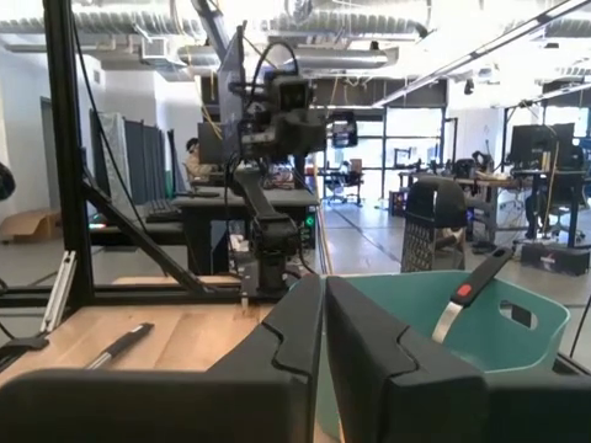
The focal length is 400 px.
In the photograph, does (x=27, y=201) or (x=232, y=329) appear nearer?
(x=232, y=329)

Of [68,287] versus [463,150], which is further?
[463,150]

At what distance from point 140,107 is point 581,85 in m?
5.566

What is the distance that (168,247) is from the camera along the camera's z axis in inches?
48.41

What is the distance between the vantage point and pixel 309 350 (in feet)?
0.218

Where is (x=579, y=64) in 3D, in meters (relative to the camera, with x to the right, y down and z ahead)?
(3.461, -1.915, 4.905)

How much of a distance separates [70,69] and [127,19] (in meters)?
3.782

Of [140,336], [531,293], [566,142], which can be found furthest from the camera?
[566,142]

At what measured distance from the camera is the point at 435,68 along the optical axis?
5003 mm

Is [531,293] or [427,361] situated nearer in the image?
[427,361]

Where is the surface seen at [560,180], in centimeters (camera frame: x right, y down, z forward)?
(248.7, -38.6, 376.7)

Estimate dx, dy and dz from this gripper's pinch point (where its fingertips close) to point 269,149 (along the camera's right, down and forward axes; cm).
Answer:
(-4.8, -12.4, 47.4)

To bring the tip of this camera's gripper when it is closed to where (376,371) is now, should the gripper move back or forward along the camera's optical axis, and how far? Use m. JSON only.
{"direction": "back", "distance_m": 0.043}

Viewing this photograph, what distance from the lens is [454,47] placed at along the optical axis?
4754mm

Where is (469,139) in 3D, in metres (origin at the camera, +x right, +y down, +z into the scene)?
(2.282, -1.073, 5.273)

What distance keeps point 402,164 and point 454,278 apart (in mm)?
5015

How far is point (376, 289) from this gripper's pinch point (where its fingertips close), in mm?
438

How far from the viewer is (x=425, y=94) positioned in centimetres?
524.2

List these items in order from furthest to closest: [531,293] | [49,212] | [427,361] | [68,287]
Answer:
[49,212] > [68,287] > [531,293] > [427,361]

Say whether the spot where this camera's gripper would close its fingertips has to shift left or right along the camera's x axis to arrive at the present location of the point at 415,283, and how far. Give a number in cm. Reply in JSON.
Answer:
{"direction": "right", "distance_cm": 15.2}

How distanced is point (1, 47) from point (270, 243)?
5494 millimetres

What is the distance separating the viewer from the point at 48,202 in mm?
5175

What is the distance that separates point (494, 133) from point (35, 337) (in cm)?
567.4

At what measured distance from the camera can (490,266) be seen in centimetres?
52.7

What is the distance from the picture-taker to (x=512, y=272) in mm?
3602

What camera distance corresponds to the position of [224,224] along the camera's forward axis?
4.463 feet

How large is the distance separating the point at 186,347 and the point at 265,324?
21.77 inches
